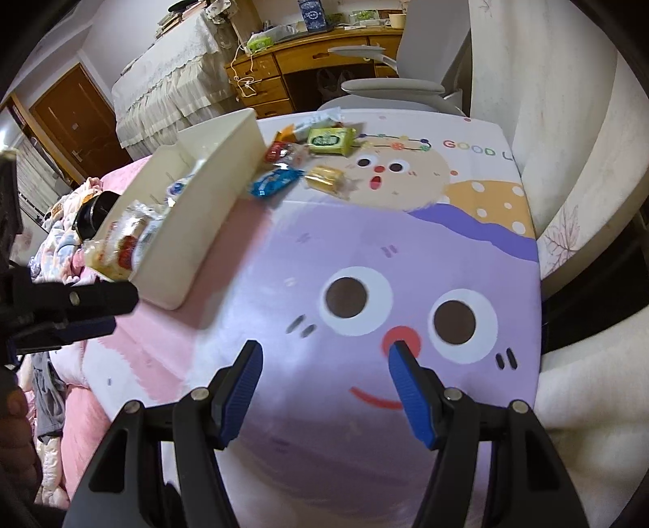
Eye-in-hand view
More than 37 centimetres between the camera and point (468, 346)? no
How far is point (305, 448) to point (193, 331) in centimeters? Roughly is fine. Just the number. 18
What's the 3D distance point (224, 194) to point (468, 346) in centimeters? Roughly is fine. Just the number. 33
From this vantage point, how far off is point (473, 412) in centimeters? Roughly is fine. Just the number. 6
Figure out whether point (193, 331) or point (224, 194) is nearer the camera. point (193, 331)
